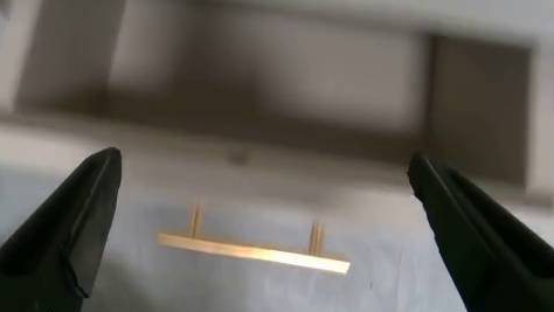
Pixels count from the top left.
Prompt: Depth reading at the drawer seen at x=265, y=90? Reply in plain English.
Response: Close to 388 millimeters.

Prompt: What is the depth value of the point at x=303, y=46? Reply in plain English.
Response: Somewhere near 398 millimeters.

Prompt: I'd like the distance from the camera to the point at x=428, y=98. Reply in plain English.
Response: Maybe 400 millimeters.

